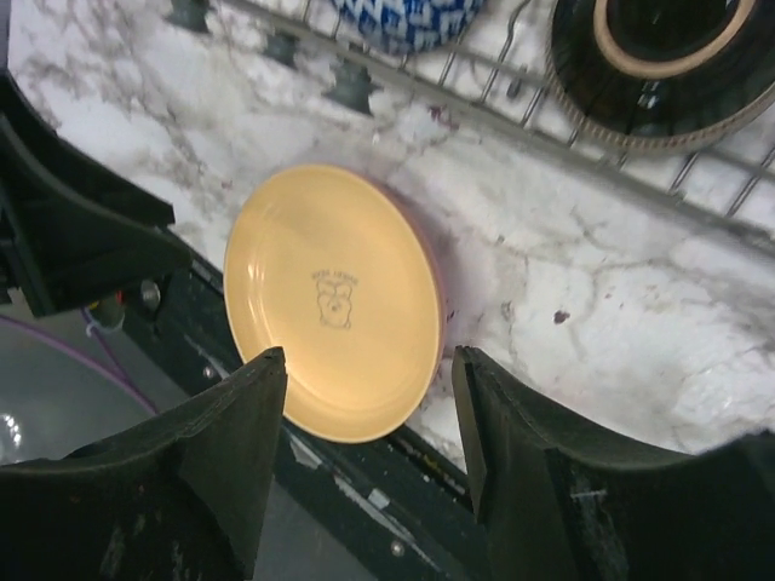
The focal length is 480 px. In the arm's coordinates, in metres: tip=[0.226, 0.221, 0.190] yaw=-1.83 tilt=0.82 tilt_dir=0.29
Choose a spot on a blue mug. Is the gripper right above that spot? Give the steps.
Blue mug: at (402, 27)
Spot straight below the gripper: (520, 276)
Offset right in the image ≈ -0.058 m
Offset up in the image ≈ 0.143 m
Image right, in the arm's axes = (cos(yaw), sin(yaw)) = (cos(-1.83), sin(-1.83)) = (-0.256, -0.967)
Image up, in the arm's axes = (-sin(yaw), cos(yaw)) = (0.967, -0.256)
Move = offset right · image right + offset up · image up = -0.058 · (-0.256, -0.967) + 0.143 · (0.967, -0.256) = (0.153, 0.019) m
New position = tip + move = (0.226, 0.221) + (0.153, 0.019) = (0.379, 0.240) m
Length of the move = √(0.153² + 0.019²) = 0.154 m
Lined up (within 0.02 m)? 0.154 ≥ 0.02, so no
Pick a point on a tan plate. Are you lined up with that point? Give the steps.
Tan plate: at (329, 275)
Spot straight below the gripper: (520, 276)
Offset right in the image ≈ -0.139 m
Offset up in the image ≈ -0.006 m
Image right, in the arm's axes = (cos(yaw), sin(yaw)) = (cos(-1.83), sin(-1.83)) = (-0.256, -0.967)
Image up, in the arm's axes = (-sin(yaw), cos(yaw)) = (0.967, -0.256)
Move = offset right · image right + offset up · image up = -0.139 · (-0.256, -0.967) + (-0.006) · (0.967, -0.256) = (0.030, 0.136) m
New position = tip + move = (0.226, 0.221) + (0.030, 0.136) = (0.256, 0.357) m
Length of the move = √(0.030² + 0.136²) = 0.139 m
Lined up (within 0.02 m)? 0.139 ≥ 0.02, so no
